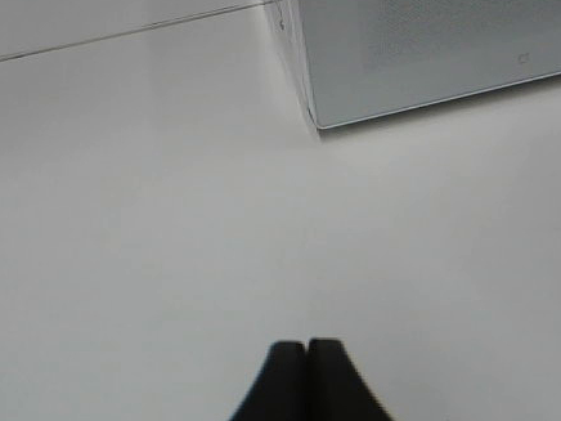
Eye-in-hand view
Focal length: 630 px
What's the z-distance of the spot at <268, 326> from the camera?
Roughly 414 millimeters from the viewpoint.
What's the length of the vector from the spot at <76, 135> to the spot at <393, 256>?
roughly 319 millimeters
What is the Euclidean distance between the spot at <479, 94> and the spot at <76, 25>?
Just about 450 millimeters.
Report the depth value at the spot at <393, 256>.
Close to 435 millimeters.
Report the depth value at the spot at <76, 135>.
Roughly 587 millimeters.
